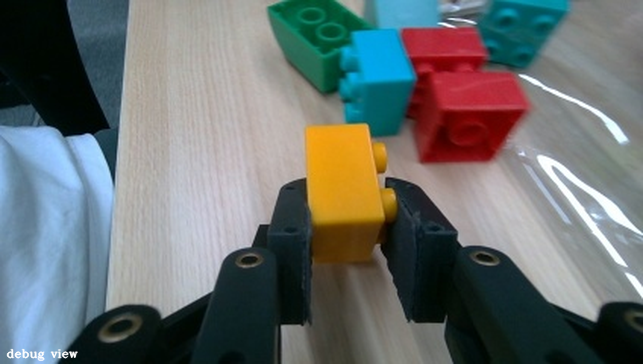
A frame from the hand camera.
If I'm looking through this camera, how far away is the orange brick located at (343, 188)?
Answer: Close to 85 millimetres.
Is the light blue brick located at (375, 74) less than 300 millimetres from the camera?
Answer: Yes
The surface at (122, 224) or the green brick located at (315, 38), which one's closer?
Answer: The nearer one is the surface at (122, 224).
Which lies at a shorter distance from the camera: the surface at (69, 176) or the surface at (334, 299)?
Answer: The surface at (334, 299) is closer to the camera.
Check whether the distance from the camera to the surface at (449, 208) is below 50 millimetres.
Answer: No
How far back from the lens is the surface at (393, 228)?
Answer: 86 millimetres, roughly.
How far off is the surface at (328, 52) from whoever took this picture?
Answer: Approximately 146 millimetres.
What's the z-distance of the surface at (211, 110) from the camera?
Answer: Maybe 156 millimetres.
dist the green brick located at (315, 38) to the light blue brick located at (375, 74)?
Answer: Close to 47 millimetres.
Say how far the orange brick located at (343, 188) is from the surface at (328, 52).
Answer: approx 85 millimetres
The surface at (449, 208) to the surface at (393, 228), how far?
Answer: Best guess: 51 millimetres.
